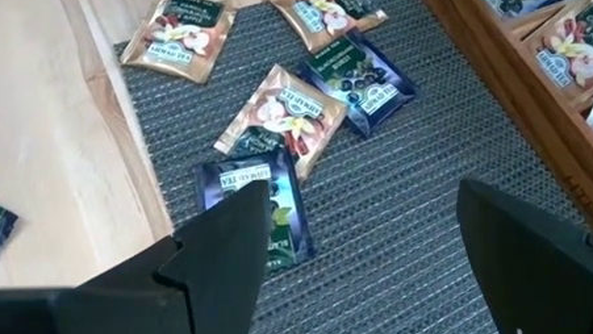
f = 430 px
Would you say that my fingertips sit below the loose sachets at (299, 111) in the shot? Yes.
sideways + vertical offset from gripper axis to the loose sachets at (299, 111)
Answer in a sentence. It's 1.3 inches left and 1.7 inches down in the gripper's frame.
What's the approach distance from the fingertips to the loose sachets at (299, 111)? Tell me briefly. 7.4 inches or so.
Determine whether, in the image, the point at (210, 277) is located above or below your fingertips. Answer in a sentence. In the image, the point at (210, 277) is below the fingertips.
